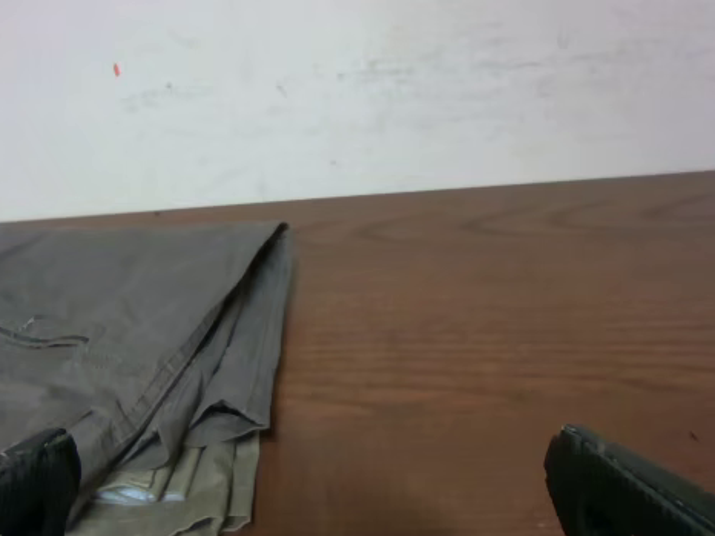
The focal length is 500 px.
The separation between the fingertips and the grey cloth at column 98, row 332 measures 0.256 m.
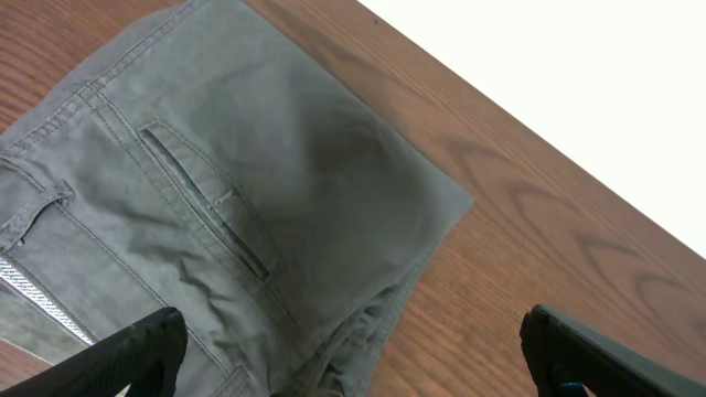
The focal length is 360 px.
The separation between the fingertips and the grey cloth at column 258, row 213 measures 0.177 m.
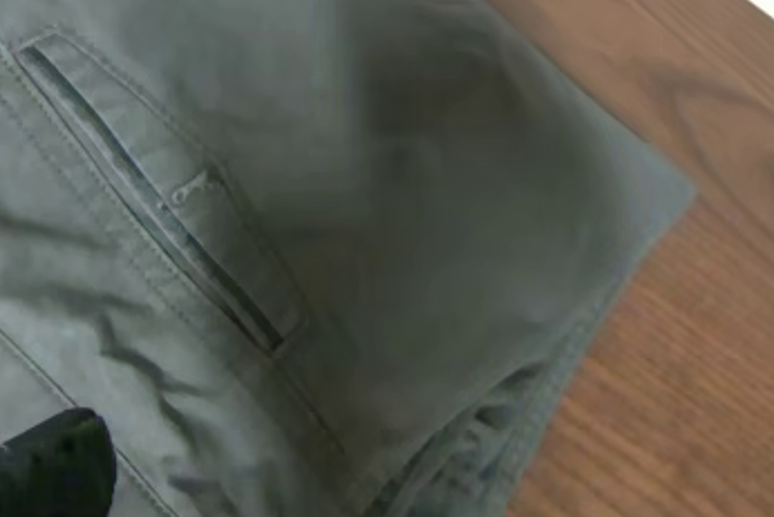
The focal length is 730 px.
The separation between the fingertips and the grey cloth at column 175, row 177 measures 0.186 m.
